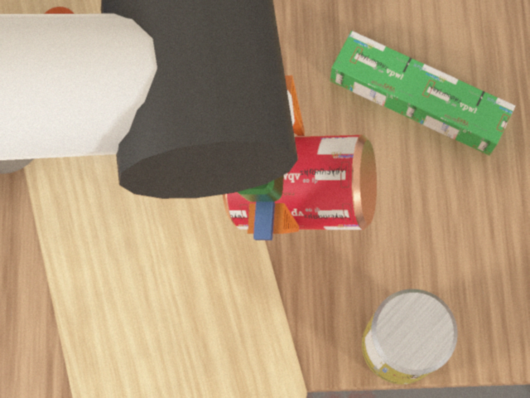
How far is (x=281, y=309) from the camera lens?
944mm

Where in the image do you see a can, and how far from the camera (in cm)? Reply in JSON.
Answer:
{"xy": [409, 337], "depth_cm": 82.8}

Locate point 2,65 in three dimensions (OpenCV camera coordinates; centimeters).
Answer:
(-13.3, -6.8, 49.2)

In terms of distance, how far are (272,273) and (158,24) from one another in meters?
0.468

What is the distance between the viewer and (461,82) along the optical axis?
0.965 meters

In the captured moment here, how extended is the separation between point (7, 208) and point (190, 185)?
46.4 centimetres

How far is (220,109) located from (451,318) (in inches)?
15.84

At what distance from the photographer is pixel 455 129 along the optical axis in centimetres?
96.5

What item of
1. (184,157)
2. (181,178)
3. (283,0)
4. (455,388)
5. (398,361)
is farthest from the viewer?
(455,388)

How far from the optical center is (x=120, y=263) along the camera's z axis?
0.959 m

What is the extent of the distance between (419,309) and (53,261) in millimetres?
366

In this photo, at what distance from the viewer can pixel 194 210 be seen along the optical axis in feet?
3.188

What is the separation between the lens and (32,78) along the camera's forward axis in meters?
0.496

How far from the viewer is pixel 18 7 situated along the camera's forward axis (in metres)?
1.033

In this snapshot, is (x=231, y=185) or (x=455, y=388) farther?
(x=455, y=388)

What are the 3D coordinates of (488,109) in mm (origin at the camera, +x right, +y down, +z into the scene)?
(220, -88, 957)

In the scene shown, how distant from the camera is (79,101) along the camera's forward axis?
1.658ft

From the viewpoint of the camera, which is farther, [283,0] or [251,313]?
[283,0]
